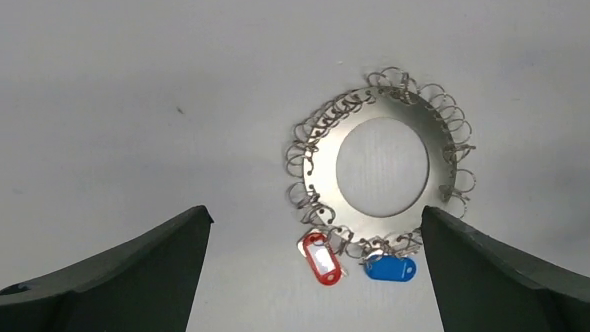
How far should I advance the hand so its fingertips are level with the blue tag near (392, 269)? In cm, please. In the gripper's forward direction, the gap from the tips to the blue tag near (392, 269) measures 6.7 cm.
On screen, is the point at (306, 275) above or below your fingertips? In the picture, the point at (306, 275) is below the fingertips.
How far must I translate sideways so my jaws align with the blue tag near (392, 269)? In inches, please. Measured left/right from the fingertips, the blue tag near (392, 269) sits 2.6 in to the right.
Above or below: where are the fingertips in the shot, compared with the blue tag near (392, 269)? In the shot, the fingertips are above the blue tag near (392, 269).
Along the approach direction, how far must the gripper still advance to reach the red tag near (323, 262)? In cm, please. Along the tool axis, the red tag near (323, 262) sits beyond the tool tip by 6.6 cm.
